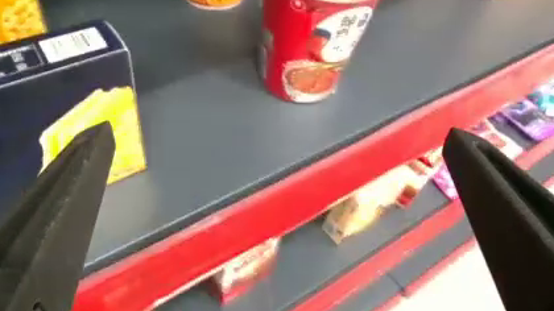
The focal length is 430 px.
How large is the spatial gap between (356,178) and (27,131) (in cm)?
27.8

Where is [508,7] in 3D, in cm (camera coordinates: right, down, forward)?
(30.1, -19.3, 57.7)

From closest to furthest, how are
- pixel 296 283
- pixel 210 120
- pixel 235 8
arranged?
pixel 210 120 < pixel 235 8 < pixel 296 283

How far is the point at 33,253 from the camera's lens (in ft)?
0.24

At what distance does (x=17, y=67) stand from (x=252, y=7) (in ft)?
1.06

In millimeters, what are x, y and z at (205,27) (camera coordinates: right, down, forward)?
(-79, -142, 472)

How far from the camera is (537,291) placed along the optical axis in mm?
85

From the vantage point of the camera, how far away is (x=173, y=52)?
0.43 meters

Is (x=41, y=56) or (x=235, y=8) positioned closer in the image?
(x=41, y=56)

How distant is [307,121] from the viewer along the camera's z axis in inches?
15.61

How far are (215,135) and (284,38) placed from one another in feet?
0.33

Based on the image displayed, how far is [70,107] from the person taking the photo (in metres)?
0.26

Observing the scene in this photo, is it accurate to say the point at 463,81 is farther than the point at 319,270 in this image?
No

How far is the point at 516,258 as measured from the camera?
0.09 m

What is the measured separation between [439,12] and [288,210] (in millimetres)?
341

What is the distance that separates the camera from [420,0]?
552 millimetres

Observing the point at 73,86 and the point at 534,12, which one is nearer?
the point at 73,86

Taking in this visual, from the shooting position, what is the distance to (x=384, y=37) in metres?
0.49

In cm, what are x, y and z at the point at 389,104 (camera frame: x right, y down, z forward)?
(10.9, -4.9, 42.6)

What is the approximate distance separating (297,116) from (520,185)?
0.30 m

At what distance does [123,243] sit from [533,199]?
0.26 metres

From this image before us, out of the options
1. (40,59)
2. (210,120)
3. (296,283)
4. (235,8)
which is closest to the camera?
(40,59)

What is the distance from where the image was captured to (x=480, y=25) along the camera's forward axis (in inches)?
21.28
